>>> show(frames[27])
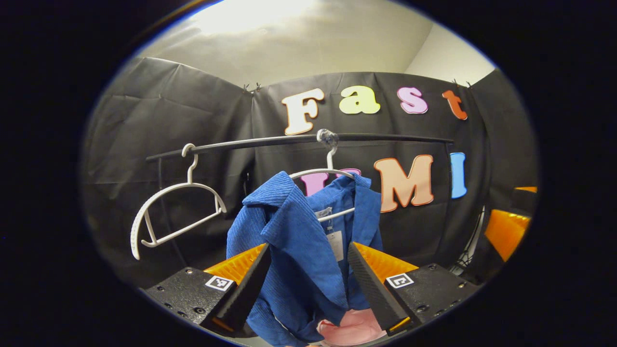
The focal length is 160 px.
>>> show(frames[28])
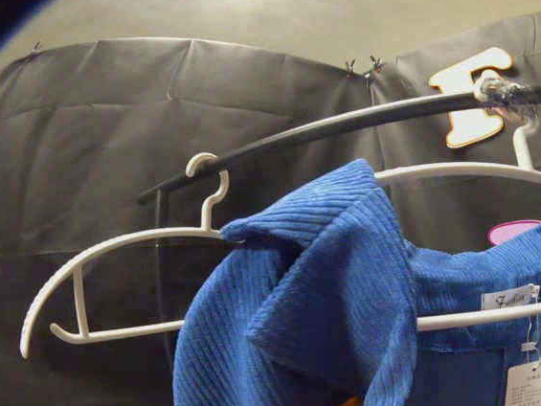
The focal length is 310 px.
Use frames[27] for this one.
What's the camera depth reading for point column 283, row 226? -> 15.9 cm.
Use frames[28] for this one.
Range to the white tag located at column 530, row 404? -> 9.7 cm.
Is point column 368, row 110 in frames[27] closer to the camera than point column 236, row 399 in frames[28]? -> No.
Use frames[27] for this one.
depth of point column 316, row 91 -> 80.7 cm.
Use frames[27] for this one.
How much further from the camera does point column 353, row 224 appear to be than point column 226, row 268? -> 21.4 cm.
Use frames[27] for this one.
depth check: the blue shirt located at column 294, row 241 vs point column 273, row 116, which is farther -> Point column 273, row 116.
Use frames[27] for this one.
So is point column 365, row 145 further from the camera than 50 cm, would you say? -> Yes.
